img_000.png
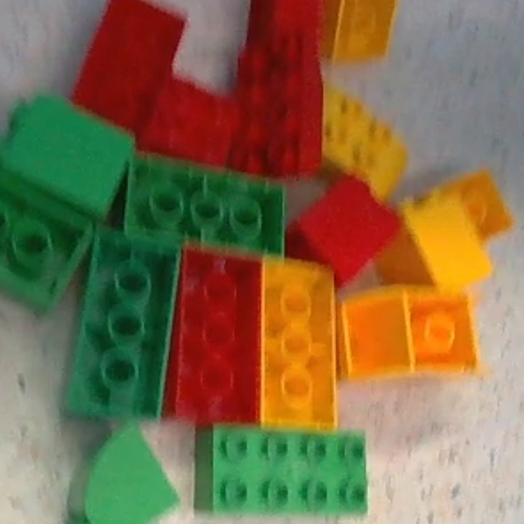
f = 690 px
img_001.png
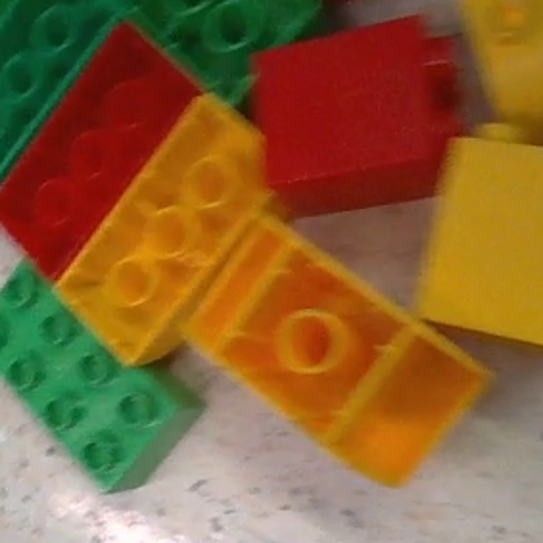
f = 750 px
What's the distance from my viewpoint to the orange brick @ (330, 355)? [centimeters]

15.5 cm, roughly.

